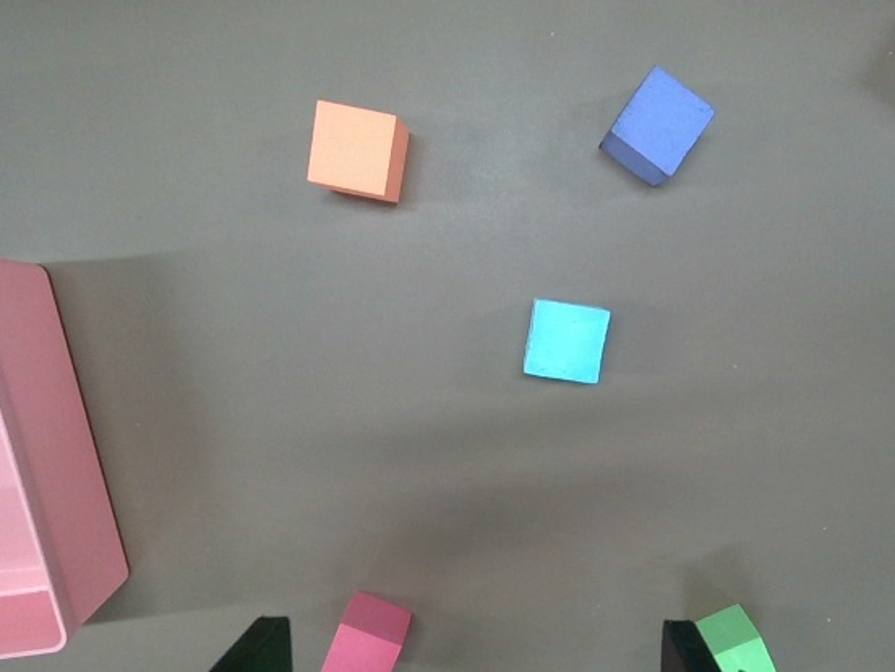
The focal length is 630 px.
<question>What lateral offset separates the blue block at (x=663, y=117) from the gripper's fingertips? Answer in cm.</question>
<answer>Measured left/right from the fingertips, the blue block at (x=663, y=117) sits 11.9 centimeters right.</answer>
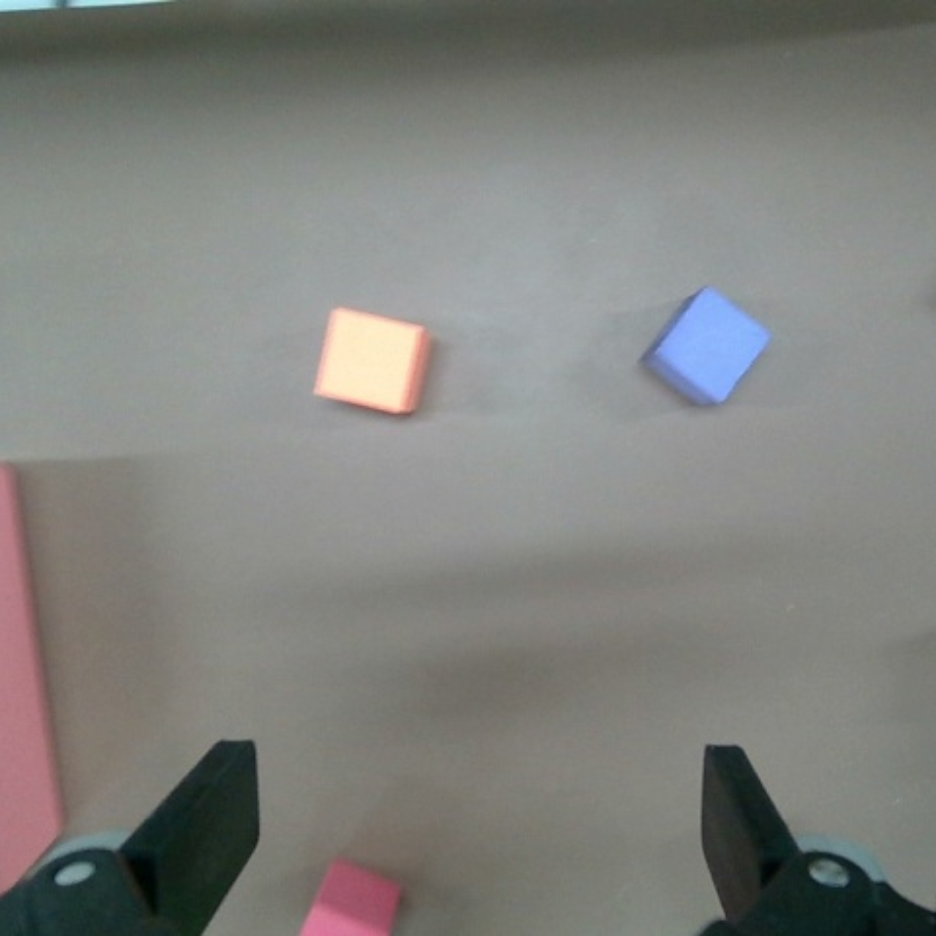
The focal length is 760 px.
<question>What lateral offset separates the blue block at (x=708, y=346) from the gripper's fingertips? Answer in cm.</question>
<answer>Measured left/right from the fingertips, the blue block at (x=708, y=346) sits 13.2 centimeters right.</answer>
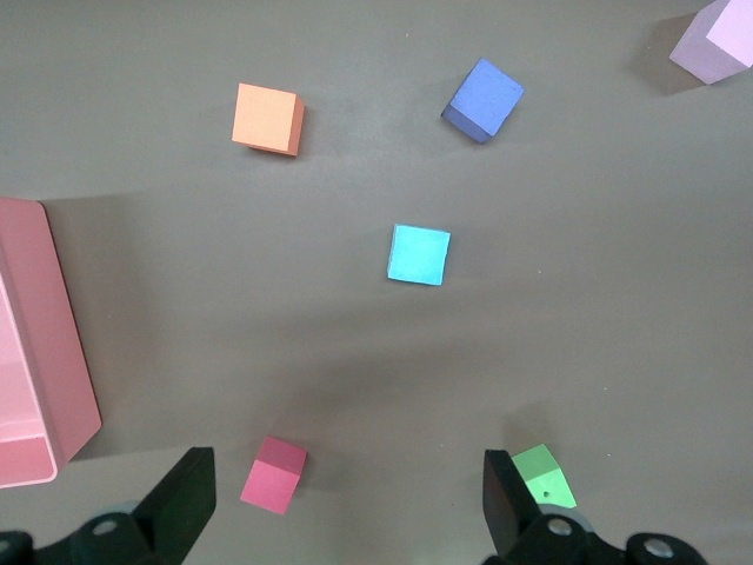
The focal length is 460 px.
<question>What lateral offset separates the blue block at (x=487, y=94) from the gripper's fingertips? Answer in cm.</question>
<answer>Measured left/right from the fingertips, the blue block at (x=487, y=94) sits 12.2 centimeters right.</answer>
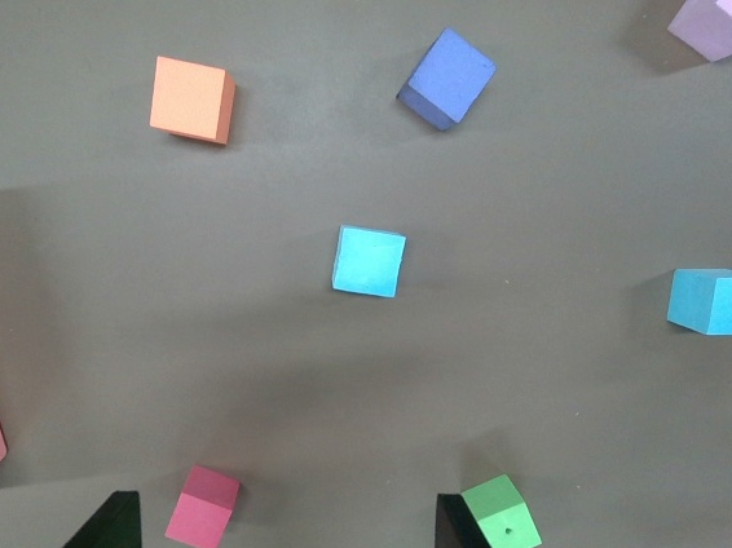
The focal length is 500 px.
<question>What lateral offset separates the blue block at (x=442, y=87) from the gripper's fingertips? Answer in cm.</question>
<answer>Measured left/right from the fingertips, the blue block at (x=442, y=87) sits 11.7 centimeters right.</answer>
